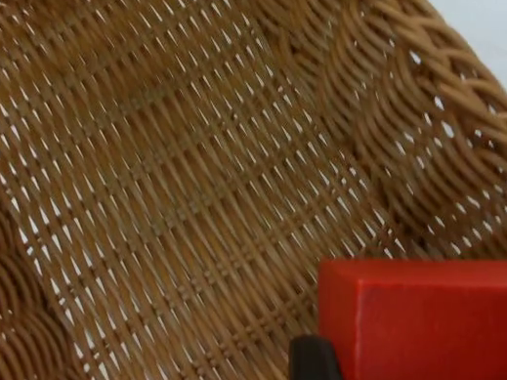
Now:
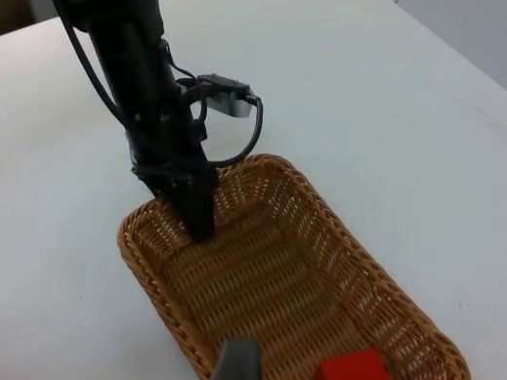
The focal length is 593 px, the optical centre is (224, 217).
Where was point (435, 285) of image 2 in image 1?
out of view
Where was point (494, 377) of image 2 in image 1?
out of view
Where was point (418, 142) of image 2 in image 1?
out of view
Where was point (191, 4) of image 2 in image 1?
out of view
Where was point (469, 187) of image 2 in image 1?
out of view
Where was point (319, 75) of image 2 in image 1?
out of view
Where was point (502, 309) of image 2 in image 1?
out of view
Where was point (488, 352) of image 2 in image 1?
out of view
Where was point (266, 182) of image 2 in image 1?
out of view
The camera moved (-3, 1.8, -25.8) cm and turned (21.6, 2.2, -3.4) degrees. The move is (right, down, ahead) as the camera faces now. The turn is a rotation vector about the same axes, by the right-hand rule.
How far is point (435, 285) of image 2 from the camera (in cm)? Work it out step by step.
Match in image 1: out of view, so can't triangulate
Estimated depth ≈ 58.9 cm
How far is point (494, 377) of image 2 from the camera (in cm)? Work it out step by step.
Match in image 1: out of view, so can't triangulate
Estimated depth ≈ 53.3 cm
